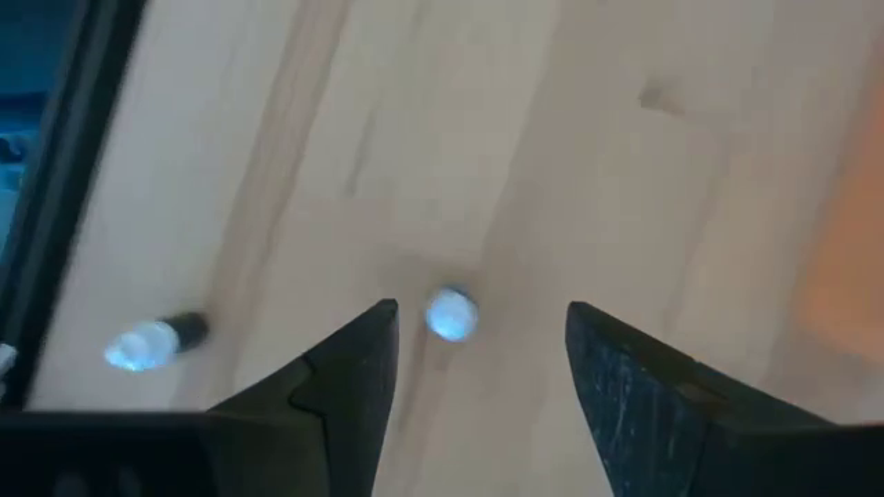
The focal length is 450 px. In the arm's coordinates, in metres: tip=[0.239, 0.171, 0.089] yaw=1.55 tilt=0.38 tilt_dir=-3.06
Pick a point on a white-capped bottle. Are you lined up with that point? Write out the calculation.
White-capped bottle: at (452, 316)
Going straight down, the gripper lands at: (474, 294)
Error right in the picture ≈ -0.009 m
Error up in the picture ≈ -0.005 m
Picture right, in the arm's axes = (cos(yaw), sin(yaw)) = (cos(1.55), sin(1.55)) = (0.021, 1.000)
Picture up, in the arm's axes = (-sin(yaw), cos(yaw)) = (-1.000, 0.021)
Move = error right × picture right + error up × picture up = -0.009 × (0.021, 1.000) + (-0.005) × (-1.000, 0.021) = (0.005, -0.009) m
Goal = tip + move = (0.239, 0.171) + (0.005, -0.009) = (0.244, 0.162) m
Distance to move = √(0.005² + (-0.009)²) = 0.010 m
Lined up (within 0.02 m)? 0.010 < 0.02, so yes
